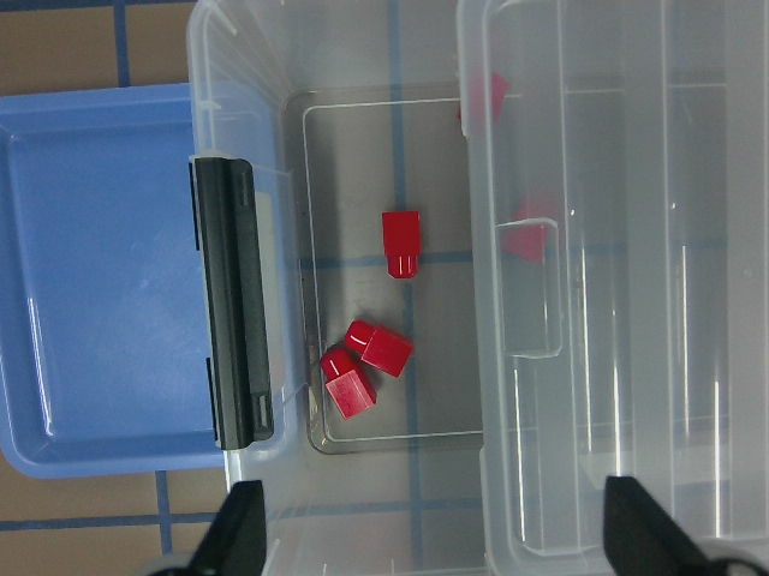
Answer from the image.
Input: How far is the fingertip position from the lid located at (105, 336) (centimeters)? A rough figure will do.
Output: 44 cm
